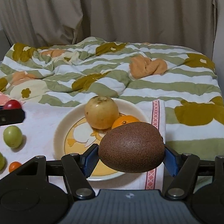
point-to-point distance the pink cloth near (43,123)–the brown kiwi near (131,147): 337 mm
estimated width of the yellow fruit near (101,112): 71 mm
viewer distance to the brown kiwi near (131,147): 116 mm
